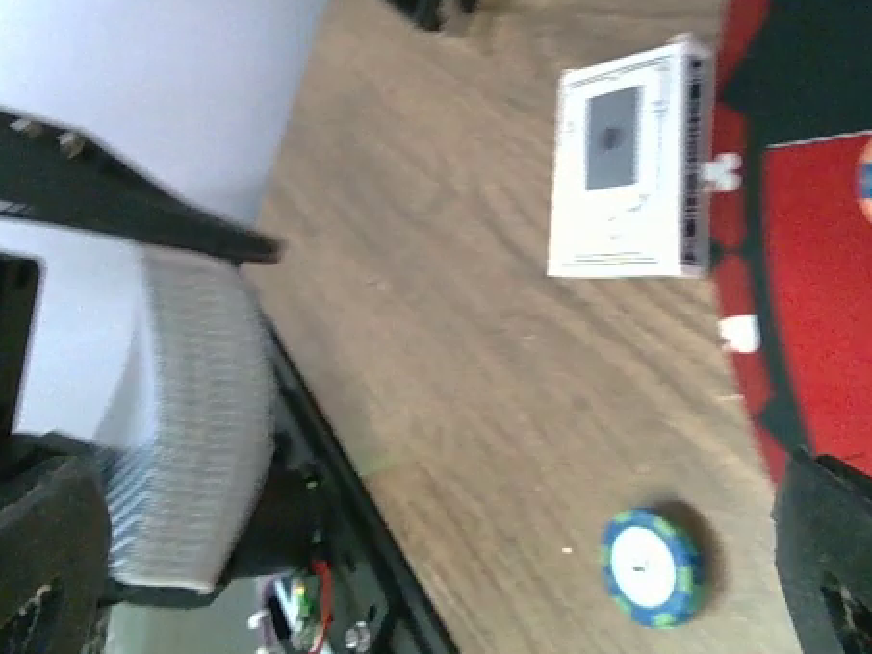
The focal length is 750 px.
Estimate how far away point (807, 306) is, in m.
0.25
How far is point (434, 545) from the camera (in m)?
0.39
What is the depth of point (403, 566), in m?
0.41
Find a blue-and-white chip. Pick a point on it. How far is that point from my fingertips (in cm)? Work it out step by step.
Where the fingertips would meet: at (439, 499), depth ~ 9.5 cm
Blue-and-white chip: at (651, 560), depth ~ 27.0 cm
Forward = object depth - fingertip depth = 27.0 - 9.5 = 17.5 cm
Right of the fingertips ~ 8.0 cm
Down from the fingertips ~ 8.6 cm
Total distance = sqrt(forward**2 + right**2 + down**2) = sqrt(17.5**2 + 8.0**2 + 8.6**2) = 21.1 cm
